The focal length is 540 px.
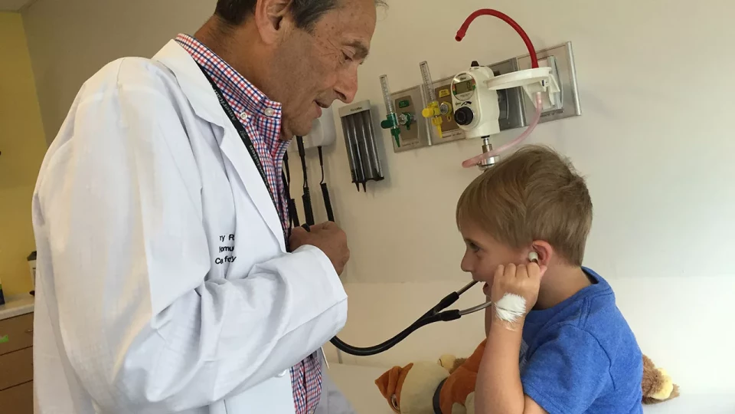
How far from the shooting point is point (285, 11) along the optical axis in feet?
3.02

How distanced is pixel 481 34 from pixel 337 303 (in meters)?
1.07

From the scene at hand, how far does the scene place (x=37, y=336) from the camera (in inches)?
34.2

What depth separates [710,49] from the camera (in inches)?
48.6

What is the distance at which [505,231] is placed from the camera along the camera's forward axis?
105 centimetres

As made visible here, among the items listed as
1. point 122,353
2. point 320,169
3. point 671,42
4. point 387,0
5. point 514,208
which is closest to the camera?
point 122,353

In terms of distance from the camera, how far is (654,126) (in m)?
1.34

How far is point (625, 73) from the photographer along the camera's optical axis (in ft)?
4.44

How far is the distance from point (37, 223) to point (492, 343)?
774mm

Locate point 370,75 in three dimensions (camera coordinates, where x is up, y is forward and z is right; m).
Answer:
(0.46, 1.89, 0.01)

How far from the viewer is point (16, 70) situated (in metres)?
3.29

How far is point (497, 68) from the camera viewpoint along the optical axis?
1553 millimetres

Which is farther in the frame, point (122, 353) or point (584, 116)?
point (584, 116)

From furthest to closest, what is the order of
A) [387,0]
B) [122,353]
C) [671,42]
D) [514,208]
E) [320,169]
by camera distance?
[320,169], [387,0], [671,42], [514,208], [122,353]

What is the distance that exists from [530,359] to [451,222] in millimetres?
806

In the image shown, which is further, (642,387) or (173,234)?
(642,387)

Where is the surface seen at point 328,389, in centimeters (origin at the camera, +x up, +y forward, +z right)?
(-41, 120, -9)

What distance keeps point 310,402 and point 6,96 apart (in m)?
3.20

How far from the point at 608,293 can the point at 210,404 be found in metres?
0.75

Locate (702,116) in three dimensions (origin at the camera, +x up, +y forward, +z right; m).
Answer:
(0.21, 1.27, 0.79)

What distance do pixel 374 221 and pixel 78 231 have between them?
1382 millimetres

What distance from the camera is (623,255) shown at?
144 centimetres

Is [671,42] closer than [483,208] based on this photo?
No
